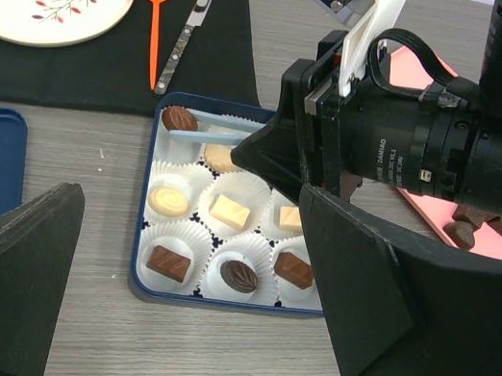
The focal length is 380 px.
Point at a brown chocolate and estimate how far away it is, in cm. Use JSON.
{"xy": [292, 269], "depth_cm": 34.5}
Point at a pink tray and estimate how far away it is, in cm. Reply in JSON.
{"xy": [408, 73], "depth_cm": 51.6}
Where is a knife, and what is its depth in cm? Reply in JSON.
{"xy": [201, 8], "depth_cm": 48.2}
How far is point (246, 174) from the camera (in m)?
0.359
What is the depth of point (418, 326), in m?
0.072
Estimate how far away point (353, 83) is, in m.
0.197
